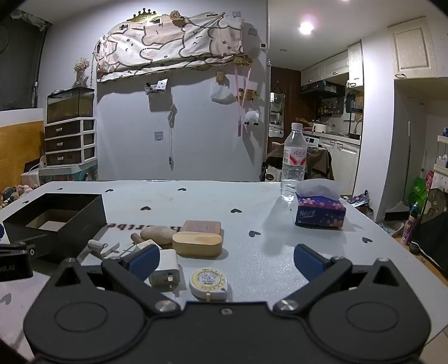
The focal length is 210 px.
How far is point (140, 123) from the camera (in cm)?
118.0
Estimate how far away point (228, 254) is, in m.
0.349
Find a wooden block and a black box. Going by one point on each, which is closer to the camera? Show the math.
Wooden block: pixel (187, 243), depth: about 33.3 cm
Black box: pixel (72, 220), depth: about 28.0 cm
Comparison: 28.0 < 33.3
Closer to the camera: black box
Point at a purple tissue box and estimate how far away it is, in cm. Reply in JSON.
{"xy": [318, 210], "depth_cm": 42.9}
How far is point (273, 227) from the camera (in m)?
0.444
